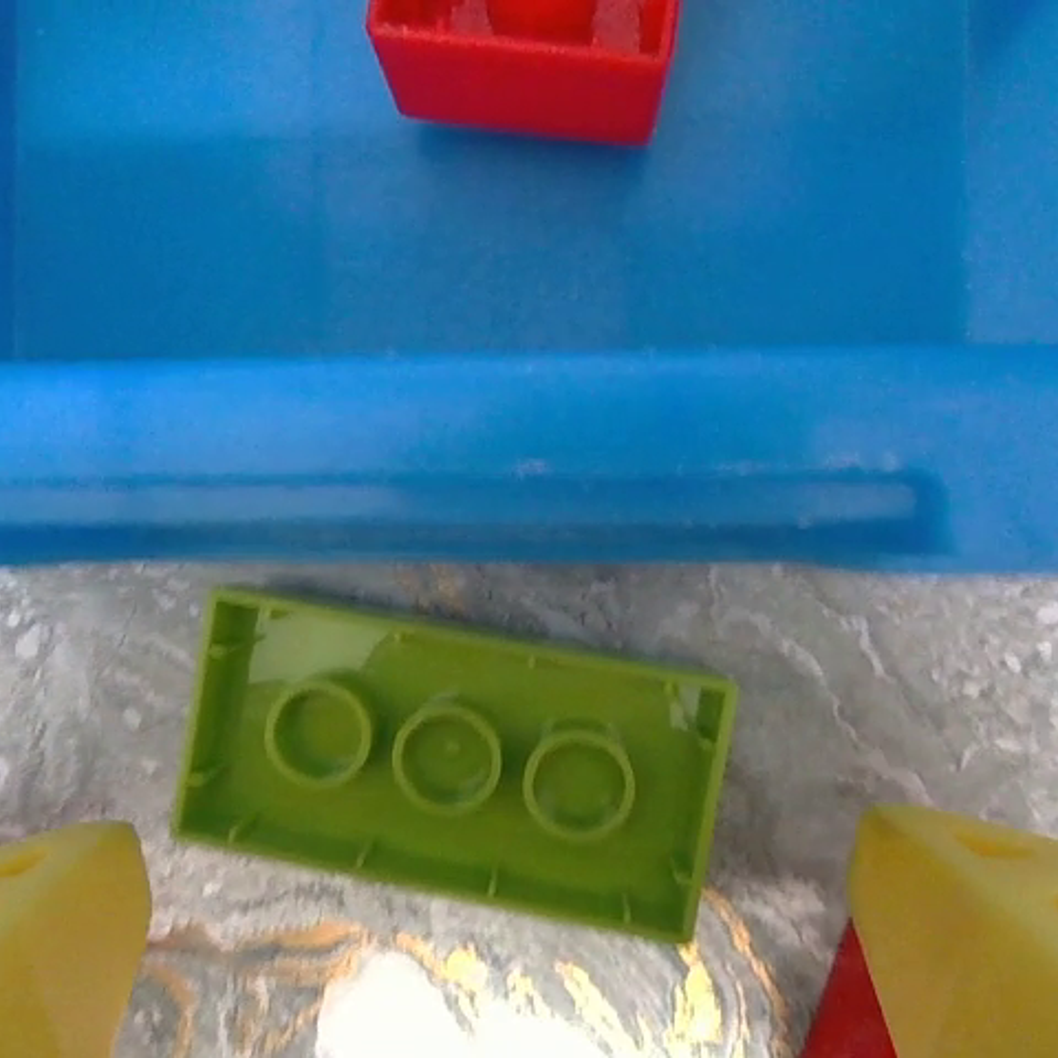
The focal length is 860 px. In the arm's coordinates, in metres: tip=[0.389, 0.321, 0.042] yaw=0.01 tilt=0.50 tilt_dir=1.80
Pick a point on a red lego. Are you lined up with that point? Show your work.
Red lego: pixel (523, 65)
Where the gripper would land: (510, 819)
Gap right in the image ≈ 0.005 m
Gap up in the image ≈ 0.085 m
Image right, in the arm's axes = (cos(yaw), sin(yaw)) = (cos(0.01), sin(0.01)) = (1.000, 0.010)
Image up, in the arm's axes = (-sin(yaw), cos(yaw)) = (-0.010, 1.000)
Move = gap right × image right + gap up × image up = 0.005 × (1.000, 0.010) + 0.085 × (-0.010, 1.000) = (0.004, 0.085) m
Target = tip + move = (0.389, 0.321) + (0.004, 0.085) = (0.393, 0.406) m
Distance to move = √(0.004² + 0.085²) = 0.085 m
Lined up (within 0.02 m)? 0.085 ≥ 0.02, so no
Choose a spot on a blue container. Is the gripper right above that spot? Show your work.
Blue container: pixel (441, 433)
Where the gripper would land: (510, 819)
Gap right in the image ≈ 0.000 m
Gap up in the image ≈ 0.041 m
Image right, in the arm's axes = (cos(yaw), sin(yaw)) = (cos(0.01), sin(0.01)) = (1.000, 0.010)
Image up, in the arm's axes = (-sin(yaw), cos(yaw)) = (-0.010, 1.000)
Move = gap right × image right + gap up × image up = 0.000 × (1.000, 0.010) + 0.041 × (-0.010, 1.000) = (0.000, 0.041) m
Target = tip + move = (0.389, 0.321) + (0.000, 0.041) = (0.389, 0.362) m
Distance to move = √(0.000² + 0.041²) = 0.041 m
Lined up (within 0.02 m)? 0.041 ≥ 0.02, so no
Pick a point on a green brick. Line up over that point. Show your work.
Green brick: pixel (452, 761)
Where the gripper would land: (510, 819)
Gap right in the image ≈ -0.007 m
Gap up in the image ≈ 0.008 m
Image right, in the arm's axes = (cos(yaw), sin(yaw)) = (cos(0.01), sin(0.01)) = (1.000, 0.010)
Image up, in the arm's axes = (-sin(yaw), cos(yaw)) = (-0.010, 1.000)
Move = gap right × image right + gap up × image up = -0.007 × (1.000, 0.010) + 0.008 × (-0.010, 1.000) = (-0.007, 0.008) m
Target = tip + move = (0.389, 0.321) + (-0.007, 0.008) = (0.382, 0.329) m
Distance to move = √((-0.007)² + 0.008²) = 0.011 m
Already lined up (within 0.02 m)? 0.011 < 0.02, so yes
